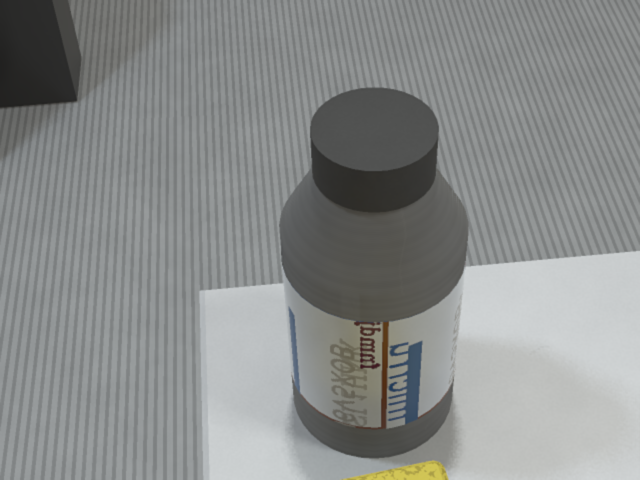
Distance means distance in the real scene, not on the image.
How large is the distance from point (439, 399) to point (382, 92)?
93 millimetres

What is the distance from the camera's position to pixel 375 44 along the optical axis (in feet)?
5.455

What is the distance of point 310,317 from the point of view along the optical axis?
27.1 centimetres

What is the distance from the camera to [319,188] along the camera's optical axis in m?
0.253

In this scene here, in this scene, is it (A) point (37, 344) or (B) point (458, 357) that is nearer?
(B) point (458, 357)

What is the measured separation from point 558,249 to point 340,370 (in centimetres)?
111.2

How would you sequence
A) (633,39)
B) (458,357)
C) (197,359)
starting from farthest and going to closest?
(633,39), (197,359), (458,357)

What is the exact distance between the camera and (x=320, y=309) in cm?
26.6

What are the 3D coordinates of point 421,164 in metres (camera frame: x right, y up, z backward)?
(0.023, 0.017, -0.243)

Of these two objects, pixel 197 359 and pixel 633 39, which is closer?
pixel 197 359

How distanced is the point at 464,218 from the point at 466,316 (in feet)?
0.262

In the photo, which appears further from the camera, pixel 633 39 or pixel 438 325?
pixel 633 39

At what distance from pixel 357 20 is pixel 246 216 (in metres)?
0.465

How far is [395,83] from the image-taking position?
159.4cm

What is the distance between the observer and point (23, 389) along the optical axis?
48.28 inches

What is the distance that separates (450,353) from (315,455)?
51mm

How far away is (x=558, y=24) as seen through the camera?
168.4 cm

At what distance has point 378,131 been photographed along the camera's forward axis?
248 mm

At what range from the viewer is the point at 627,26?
167.5cm

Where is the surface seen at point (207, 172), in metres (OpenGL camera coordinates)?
(-0.155, 0.093, -1.471)

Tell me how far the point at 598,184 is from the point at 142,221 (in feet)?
1.997

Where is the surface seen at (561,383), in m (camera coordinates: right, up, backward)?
(0.073, -0.043, -0.323)

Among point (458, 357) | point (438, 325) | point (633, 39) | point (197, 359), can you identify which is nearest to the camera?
point (438, 325)
